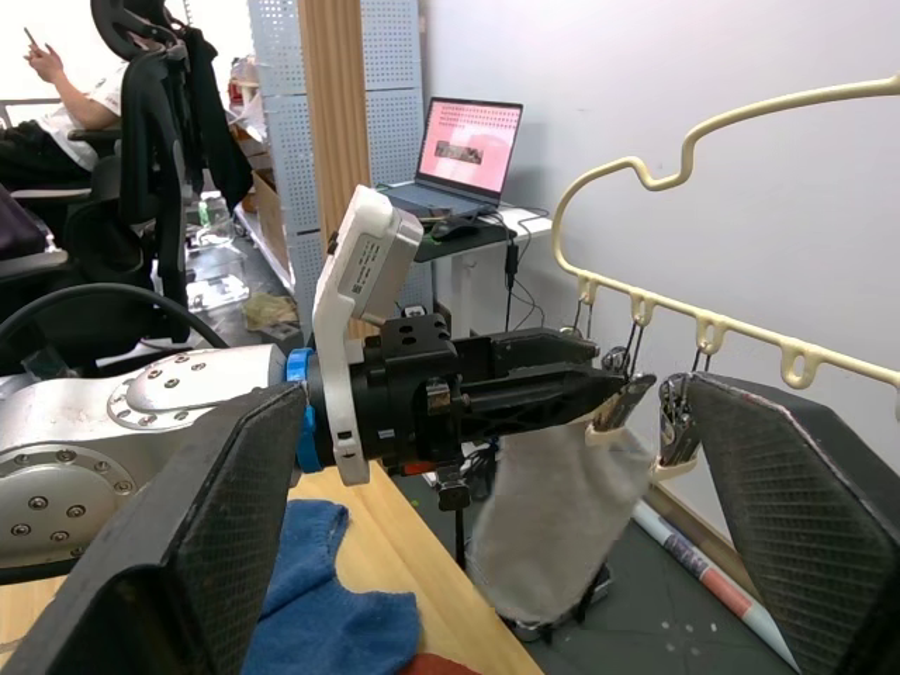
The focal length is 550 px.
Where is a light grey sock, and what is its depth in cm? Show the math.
Location: (549, 515)
Edge pixels: (488, 499), (616, 540)
Size in pixels = √((616 − 488)² + (540 − 499)²) = 134 px
Actual size ≈ 7.9 cm
Depth = focal length × actual size ÷ size in pixels = 550 × 7.9 ÷ 134 = 32.4 cm
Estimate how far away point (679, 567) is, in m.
1.137
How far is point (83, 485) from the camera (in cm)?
18.8
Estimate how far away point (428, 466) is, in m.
0.224
